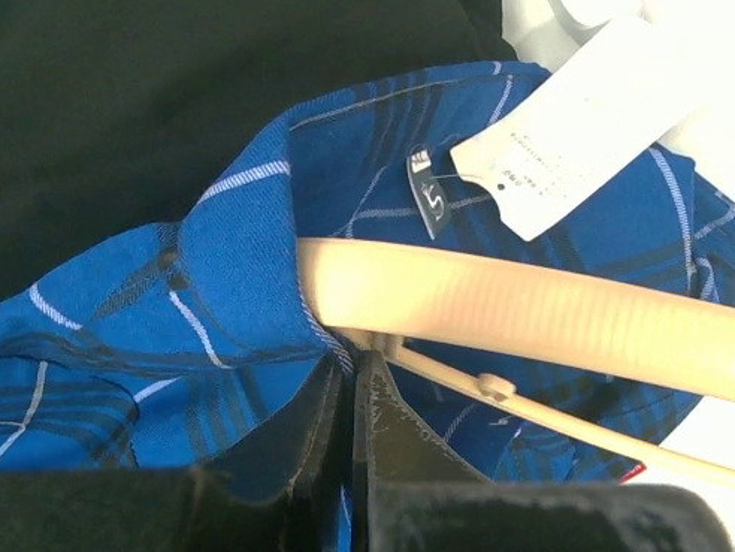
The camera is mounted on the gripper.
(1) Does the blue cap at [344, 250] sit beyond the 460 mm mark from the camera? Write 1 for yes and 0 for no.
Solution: blue cap not visible
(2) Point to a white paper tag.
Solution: [602, 124]
